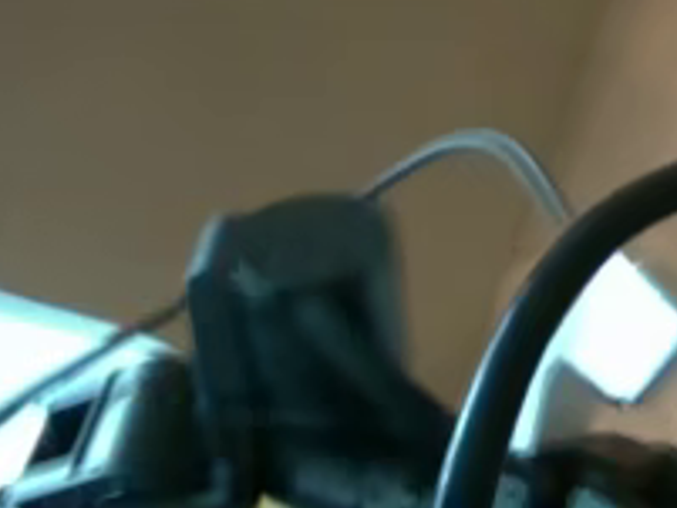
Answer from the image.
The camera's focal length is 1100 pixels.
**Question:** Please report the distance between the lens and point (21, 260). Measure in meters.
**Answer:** 1.065 meters

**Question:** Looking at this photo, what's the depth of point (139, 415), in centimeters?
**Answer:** 39.4 centimeters

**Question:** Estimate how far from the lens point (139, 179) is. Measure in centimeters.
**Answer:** 102.3 centimeters

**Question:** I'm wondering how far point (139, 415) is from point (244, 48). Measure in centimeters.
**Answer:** 62.2 centimeters

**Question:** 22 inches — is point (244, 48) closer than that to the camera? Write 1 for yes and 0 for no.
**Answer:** 0

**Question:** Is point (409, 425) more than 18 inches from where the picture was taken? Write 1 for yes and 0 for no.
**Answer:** 0

